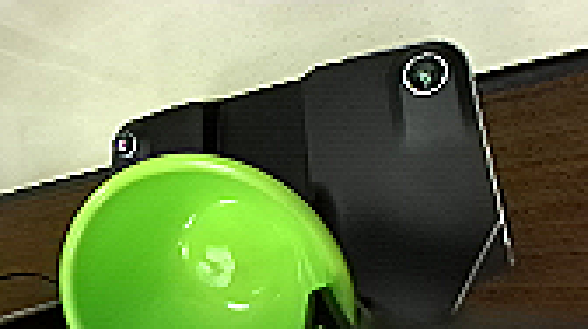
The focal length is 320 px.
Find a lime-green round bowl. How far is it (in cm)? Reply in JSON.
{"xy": [201, 250], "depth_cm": 16.9}
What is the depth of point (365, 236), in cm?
41.0
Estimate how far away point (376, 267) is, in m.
0.399
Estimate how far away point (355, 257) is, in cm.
41.0
